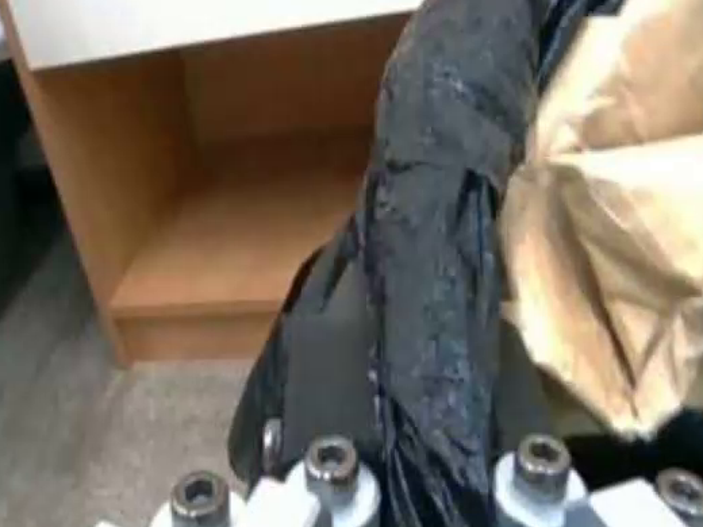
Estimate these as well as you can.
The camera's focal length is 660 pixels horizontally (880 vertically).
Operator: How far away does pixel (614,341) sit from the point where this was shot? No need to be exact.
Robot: Approximately 130 mm.
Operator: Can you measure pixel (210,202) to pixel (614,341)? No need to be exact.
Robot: Approximately 763 mm.
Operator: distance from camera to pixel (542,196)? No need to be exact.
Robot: Approximately 132 mm.
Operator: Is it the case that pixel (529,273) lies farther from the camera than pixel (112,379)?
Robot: No.
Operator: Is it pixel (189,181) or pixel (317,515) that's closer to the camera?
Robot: Pixel (317,515).
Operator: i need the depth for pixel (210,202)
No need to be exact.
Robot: Approximately 853 mm.
